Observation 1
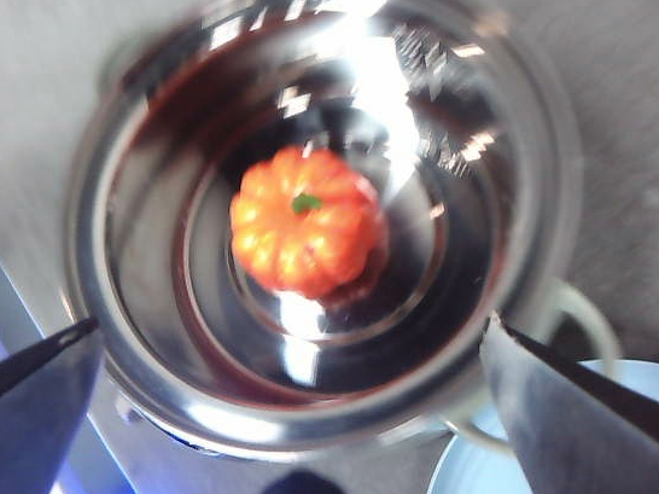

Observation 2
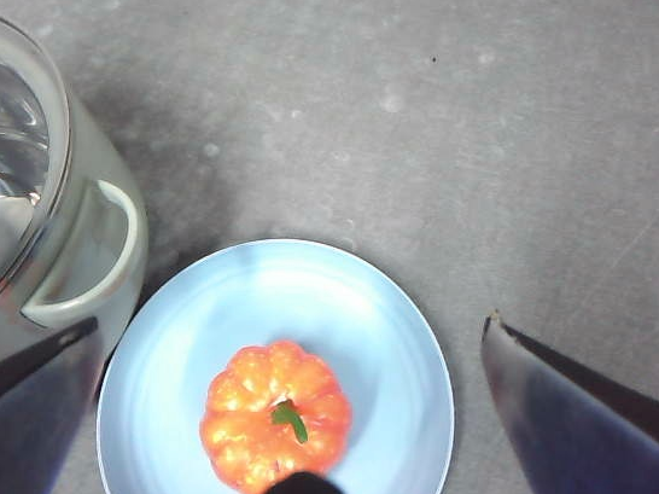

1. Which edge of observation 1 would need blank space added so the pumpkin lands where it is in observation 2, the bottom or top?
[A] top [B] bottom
[A]
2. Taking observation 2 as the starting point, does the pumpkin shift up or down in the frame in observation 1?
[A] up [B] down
[A]
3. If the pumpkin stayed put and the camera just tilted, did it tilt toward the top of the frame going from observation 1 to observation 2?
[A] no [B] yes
[B]
